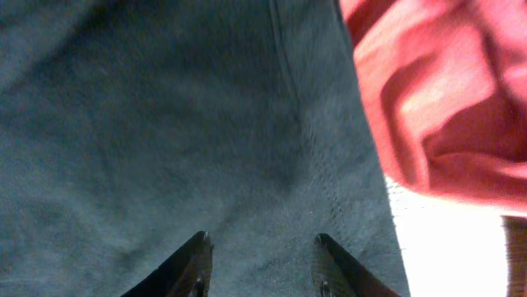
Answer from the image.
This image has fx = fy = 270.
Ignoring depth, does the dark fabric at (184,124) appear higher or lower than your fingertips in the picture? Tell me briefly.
In the picture, the dark fabric at (184,124) appears higher than the fingertips.
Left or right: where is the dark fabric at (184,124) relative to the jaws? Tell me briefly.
Left for the dark fabric at (184,124).
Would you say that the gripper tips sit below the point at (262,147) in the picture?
Yes.
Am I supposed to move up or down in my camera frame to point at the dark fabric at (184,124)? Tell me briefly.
Up, in its own frame.
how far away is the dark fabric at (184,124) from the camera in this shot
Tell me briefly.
It's about 13.4cm away.
